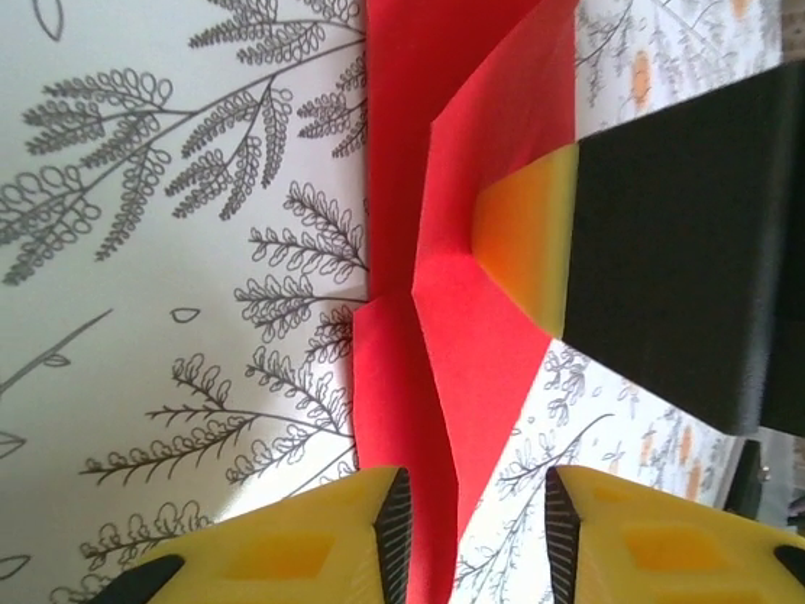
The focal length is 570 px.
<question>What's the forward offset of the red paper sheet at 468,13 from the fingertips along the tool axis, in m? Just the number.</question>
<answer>0.074</answer>
